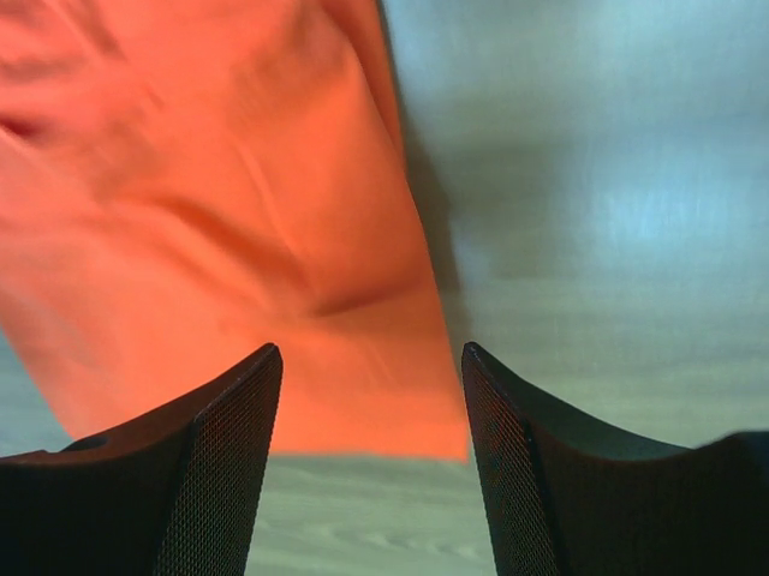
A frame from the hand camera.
1. Exercise: find the lateral displacement from the fingertips to the orange cloth located at (216,216). Round it. Say it as you would aloud.
Left: two inches
2. How far does the arm still need to advance before the fingertips are even with the orange cloth located at (216,216)? Round it. Say it as you would aloud.
Two inches
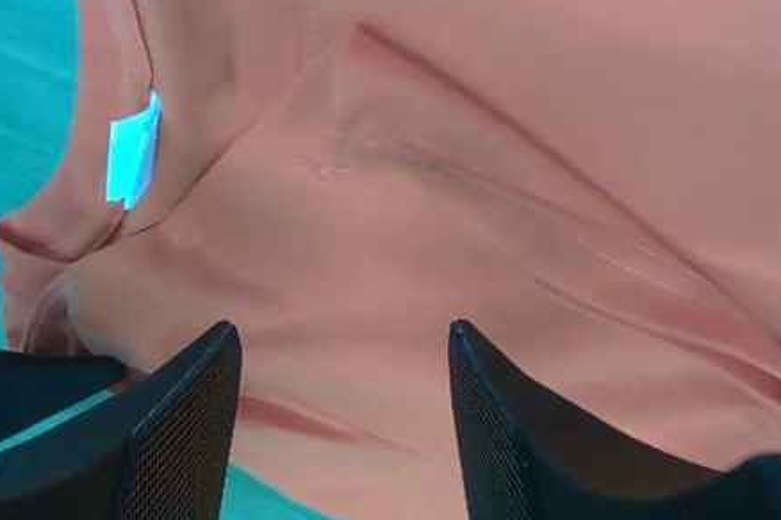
3. How far does the arm still need to advance before the fingertips are even with the white tag located at (132,150)? Round it. Say it as you would aloud.
Three inches
